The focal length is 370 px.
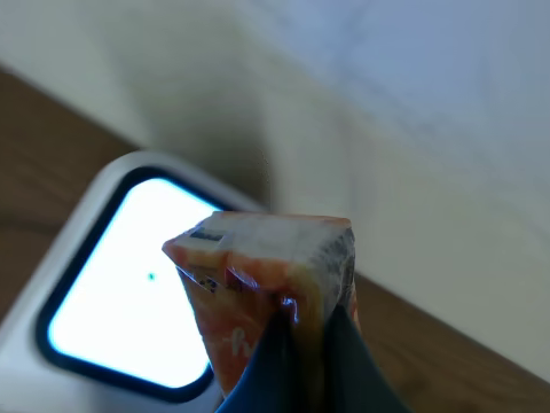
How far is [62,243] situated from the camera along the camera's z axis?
0.460 ft

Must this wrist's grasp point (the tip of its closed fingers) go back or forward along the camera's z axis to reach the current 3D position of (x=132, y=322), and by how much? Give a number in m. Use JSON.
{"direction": "forward", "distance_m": 0.054}

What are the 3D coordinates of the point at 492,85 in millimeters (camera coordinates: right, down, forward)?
(105, -59, 171)

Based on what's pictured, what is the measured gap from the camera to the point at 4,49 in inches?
9.04

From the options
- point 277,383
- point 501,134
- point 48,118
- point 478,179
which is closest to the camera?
point 277,383

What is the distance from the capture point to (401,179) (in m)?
0.234

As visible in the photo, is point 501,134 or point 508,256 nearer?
point 501,134

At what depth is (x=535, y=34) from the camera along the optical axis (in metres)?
0.150

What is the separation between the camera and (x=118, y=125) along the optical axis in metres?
0.257

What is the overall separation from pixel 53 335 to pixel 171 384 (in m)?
0.047

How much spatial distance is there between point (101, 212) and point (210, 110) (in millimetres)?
106

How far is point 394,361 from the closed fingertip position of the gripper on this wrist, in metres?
0.256

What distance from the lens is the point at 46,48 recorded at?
223mm

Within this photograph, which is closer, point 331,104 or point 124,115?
point 331,104

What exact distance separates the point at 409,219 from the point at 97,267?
20.0cm

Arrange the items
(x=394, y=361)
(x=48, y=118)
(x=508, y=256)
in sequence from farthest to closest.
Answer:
(x=394, y=361) → (x=508, y=256) → (x=48, y=118)

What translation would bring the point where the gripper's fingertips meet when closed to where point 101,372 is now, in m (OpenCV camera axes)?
(-0.071, 0.027, 0.047)

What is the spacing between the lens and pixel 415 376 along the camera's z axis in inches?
12.51

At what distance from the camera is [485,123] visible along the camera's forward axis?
0.188 m

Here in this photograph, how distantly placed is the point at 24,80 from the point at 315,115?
18.2 centimetres

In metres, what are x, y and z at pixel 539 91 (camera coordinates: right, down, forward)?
(0.126, -0.055, 0.167)

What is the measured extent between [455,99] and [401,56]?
3.7cm

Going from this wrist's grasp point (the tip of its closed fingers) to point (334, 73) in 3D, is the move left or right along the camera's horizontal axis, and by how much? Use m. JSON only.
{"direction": "right", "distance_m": 0.024}

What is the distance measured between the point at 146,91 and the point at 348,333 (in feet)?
0.665

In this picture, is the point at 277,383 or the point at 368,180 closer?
the point at 277,383

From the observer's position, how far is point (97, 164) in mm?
244

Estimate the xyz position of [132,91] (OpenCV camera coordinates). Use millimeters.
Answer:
(-86, -70, 232)
